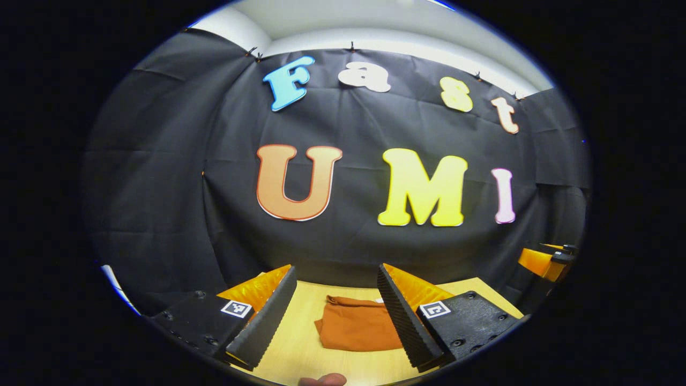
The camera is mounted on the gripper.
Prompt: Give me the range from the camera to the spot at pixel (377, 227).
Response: 26.1 centimetres.

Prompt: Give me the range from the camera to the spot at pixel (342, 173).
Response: 26.0 centimetres.

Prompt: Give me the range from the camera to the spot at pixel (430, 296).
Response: 7.6 centimetres.

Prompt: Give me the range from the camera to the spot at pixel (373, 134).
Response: 24.9 centimetres.

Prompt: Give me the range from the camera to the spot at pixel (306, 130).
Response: 25.7 centimetres.

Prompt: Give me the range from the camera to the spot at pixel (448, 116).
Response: 22.3 centimetres.

